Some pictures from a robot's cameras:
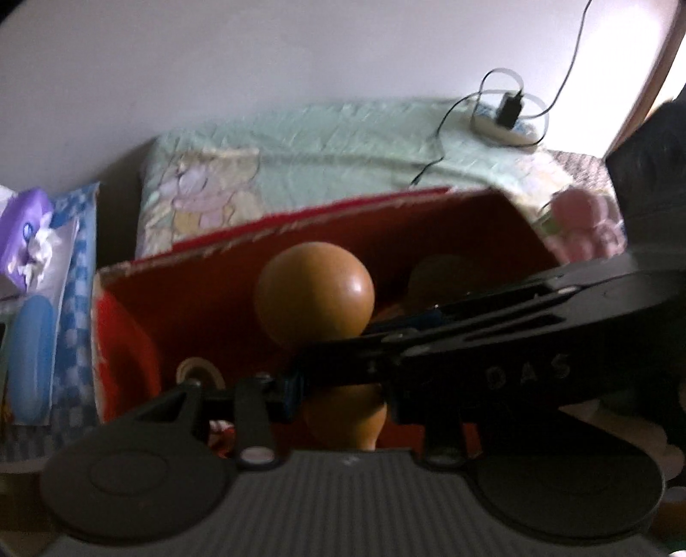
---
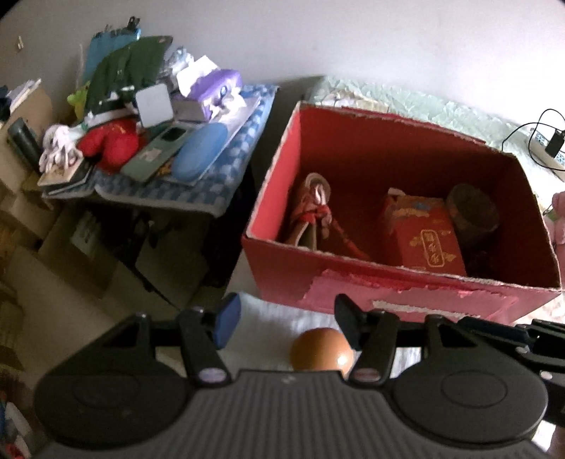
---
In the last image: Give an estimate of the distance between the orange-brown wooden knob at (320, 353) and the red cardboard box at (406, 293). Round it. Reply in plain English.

The red cardboard box at (406, 293) lies at a distance from the orange-brown wooden knob at (320, 353) of about 9 cm.

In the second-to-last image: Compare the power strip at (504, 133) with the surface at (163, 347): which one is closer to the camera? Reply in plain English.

The power strip at (504, 133) and the surface at (163, 347) differ in depth, and the closer of them is the surface at (163, 347).

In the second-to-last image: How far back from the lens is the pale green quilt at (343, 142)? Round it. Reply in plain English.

The camera's distance to the pale green quilt at (343, 142) comes out to 45 cm.

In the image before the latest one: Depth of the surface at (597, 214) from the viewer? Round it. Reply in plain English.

Relative to the camera, the surface at (597, 214) sits at a depth of 28 cm.

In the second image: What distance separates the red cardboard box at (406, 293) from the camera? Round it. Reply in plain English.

The red cardboard box at (406, 293) is at a depth of 20 cm.

